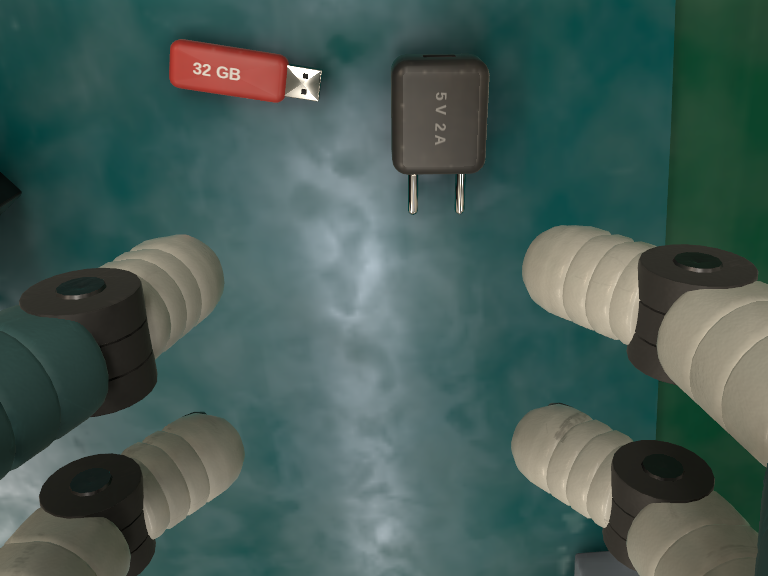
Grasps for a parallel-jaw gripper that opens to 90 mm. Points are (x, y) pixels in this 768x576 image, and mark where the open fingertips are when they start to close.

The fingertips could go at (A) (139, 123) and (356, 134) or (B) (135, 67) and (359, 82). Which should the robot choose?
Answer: B

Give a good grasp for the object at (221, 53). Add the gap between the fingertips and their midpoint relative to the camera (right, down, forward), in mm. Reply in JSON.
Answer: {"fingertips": [[244, 124], [251, 17]], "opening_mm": 41, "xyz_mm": [-53, -84, 285]}

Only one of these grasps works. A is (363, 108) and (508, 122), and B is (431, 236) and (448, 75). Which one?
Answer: A

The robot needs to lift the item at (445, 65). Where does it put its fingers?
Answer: [[362, 111], [509, 109]]

